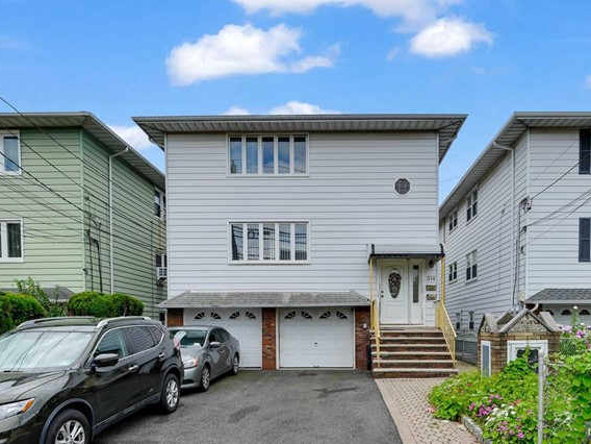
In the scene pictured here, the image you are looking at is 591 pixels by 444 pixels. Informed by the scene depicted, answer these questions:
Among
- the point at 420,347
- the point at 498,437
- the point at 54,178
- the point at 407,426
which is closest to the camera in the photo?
the point at 498,437

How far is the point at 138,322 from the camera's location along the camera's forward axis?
23.0 feet

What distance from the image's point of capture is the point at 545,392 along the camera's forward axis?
5212 millimetres

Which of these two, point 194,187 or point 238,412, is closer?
point 238,412

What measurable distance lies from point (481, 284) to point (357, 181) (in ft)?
26.7

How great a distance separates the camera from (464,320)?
2034 cm

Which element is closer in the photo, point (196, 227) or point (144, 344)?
point (144, 344)

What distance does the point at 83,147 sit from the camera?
14.2m

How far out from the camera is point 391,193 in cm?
1346

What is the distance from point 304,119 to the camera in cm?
1306

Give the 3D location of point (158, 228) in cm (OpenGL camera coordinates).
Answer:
(-683, -34, -2112)

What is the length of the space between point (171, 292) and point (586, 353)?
1179 cm

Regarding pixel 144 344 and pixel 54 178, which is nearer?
pixel 144 344

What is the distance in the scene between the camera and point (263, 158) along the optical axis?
13.9 metres

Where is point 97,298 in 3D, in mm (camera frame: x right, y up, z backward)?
(-5818, -2244, -12433)

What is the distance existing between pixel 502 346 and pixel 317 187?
298 inches

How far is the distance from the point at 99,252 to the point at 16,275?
2563 millimetres

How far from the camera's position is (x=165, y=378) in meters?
7.11

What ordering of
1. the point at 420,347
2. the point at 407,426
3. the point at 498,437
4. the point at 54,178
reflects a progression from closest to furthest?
the point at 498,437
the point at 407,426
the point at 420,347
the point at 54,178

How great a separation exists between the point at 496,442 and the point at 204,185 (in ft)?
35.9

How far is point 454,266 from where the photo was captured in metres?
23.3

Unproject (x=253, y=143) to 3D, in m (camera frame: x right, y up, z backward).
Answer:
(-1.39, 2.59, -13.89)

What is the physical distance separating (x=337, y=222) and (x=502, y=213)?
6.58 meters
